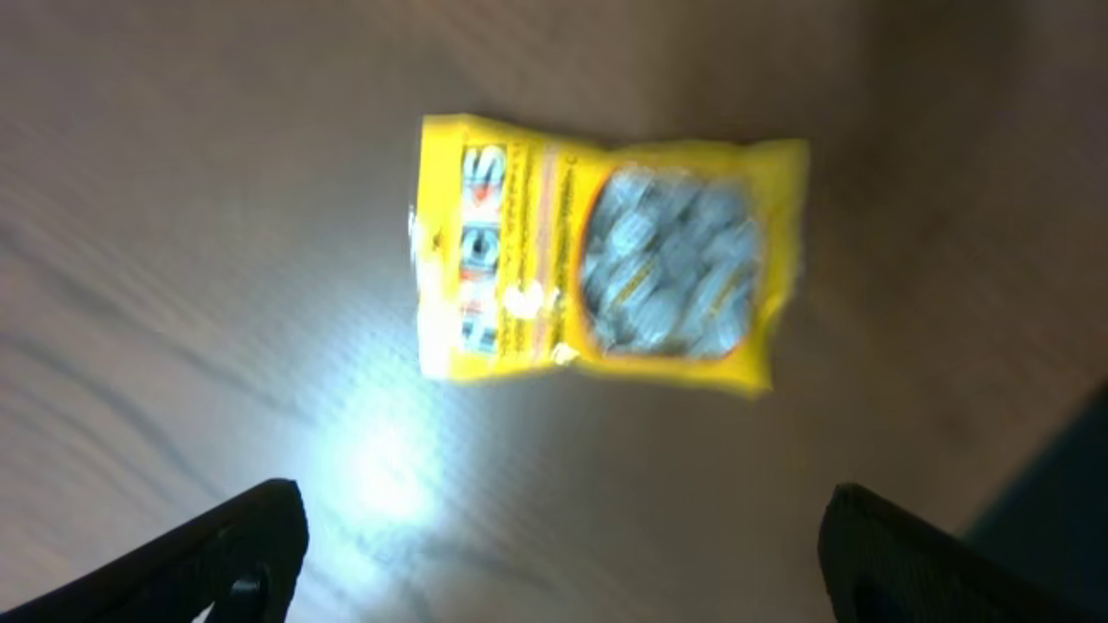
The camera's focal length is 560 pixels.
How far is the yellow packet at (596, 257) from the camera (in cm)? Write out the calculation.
True size ≈ 17.4 cm
Opposite edges: (412, 243), (795, 273)
Size in the image = √((795 − 412)² + (273 − 243)²) = 384 px
Distance = focal length × true size ÷ size in the image = 560 × 17.4 ÷ 384 = 25.4 cm
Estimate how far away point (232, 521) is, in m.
0.077
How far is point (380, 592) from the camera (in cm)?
29.7
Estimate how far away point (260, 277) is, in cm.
27.1
